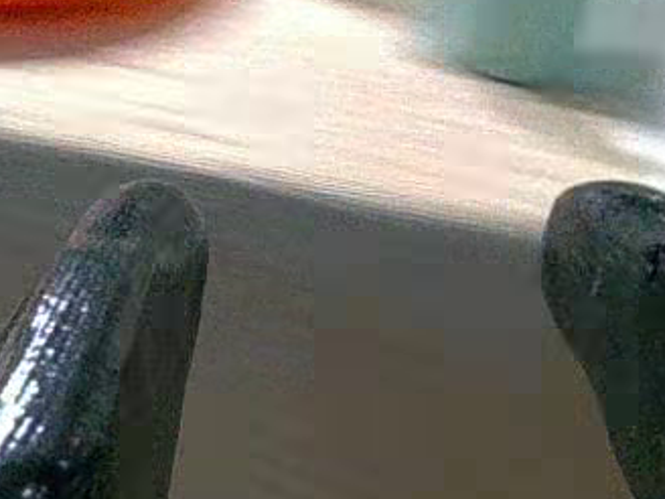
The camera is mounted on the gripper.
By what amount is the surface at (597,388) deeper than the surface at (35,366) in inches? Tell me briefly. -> Roughly 1.2 in farther from the camera.
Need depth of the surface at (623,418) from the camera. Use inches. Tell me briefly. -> About 3.5 in.
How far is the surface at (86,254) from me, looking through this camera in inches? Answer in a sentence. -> The depth is 2.9 in.
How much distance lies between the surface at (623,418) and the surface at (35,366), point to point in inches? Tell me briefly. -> Around 2.3 in, point to point.
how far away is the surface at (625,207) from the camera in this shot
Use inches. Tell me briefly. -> 3.5 in.
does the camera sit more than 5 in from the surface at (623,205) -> no
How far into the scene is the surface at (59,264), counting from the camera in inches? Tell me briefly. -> Close to 2.9 in.
